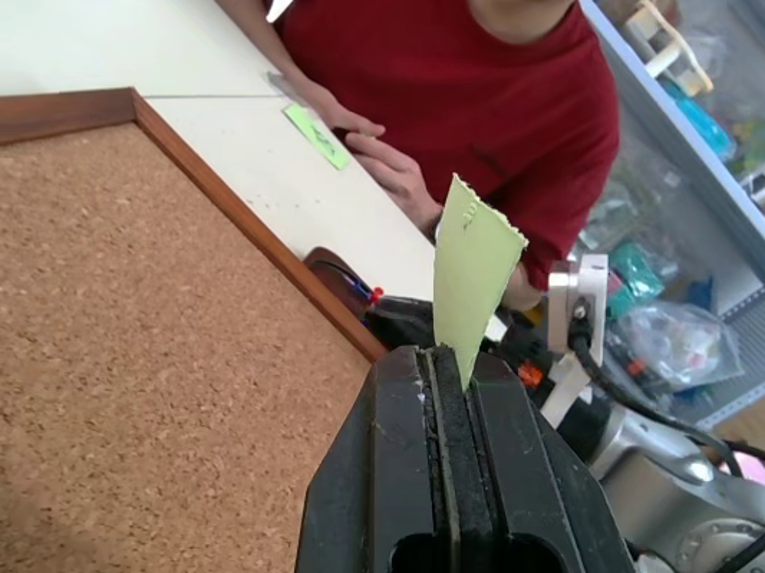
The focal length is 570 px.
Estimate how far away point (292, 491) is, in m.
0.205
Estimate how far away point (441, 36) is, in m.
0.637
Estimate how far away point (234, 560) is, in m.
0.169
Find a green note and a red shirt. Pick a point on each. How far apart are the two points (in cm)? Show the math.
Green note: at (304, 121), depth ≈ 58.0 cm
Red shirt: at (515, 118), depth ≈ 69.1 cm
Gap in the image plane ≈ 24.8 cm
Depth gap = 69.1 - 58.0 = 11.1 cm
Total distance = sqrt(gap in the image plane^2 + depth gap^2) = sqrt(24.8^2 + 11.1^2) = 27.2 cm
